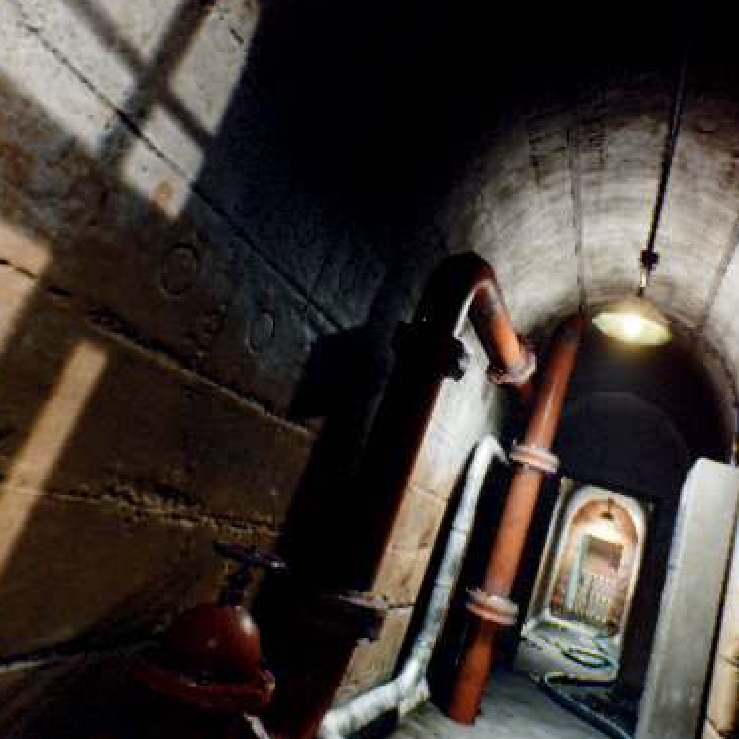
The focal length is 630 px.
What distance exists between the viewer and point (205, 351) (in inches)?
62.7

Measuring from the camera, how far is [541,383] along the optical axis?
4698 millimetres

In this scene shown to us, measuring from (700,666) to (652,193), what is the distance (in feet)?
8.63

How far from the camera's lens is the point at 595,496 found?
50.3 feet

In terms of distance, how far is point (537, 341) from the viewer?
4905 millimetres

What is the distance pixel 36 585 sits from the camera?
1.35 meters

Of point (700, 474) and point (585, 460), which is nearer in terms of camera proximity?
point (700, 474)

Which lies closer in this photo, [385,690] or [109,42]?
[109,42]

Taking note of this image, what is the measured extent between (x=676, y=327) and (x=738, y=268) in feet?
4.42

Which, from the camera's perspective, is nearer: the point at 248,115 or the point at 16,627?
the point at 16,627

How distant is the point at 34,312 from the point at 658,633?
3.90 metres

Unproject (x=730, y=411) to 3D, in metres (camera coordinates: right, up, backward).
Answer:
(2.65, -0.30, -4.37)

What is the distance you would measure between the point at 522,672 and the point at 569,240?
4.83 meters

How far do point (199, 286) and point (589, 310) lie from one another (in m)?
3.86

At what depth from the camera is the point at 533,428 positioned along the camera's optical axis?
461cm

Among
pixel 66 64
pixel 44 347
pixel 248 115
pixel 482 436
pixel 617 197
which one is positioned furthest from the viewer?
pixel 482 436

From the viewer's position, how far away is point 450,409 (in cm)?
363

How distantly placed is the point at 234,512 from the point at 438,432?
181 cm

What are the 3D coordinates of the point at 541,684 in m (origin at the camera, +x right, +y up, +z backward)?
(1.66, -2.95, -6.06)

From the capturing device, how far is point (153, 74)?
4.05ft

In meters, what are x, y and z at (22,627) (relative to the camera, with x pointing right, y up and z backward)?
(-0.65, -0.48, -1.35)

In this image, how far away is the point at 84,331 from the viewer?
1.27 meters

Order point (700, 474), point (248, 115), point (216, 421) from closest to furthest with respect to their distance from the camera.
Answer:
1. point (248, 115)
2. point (216, 421)
3. point (700, 474)
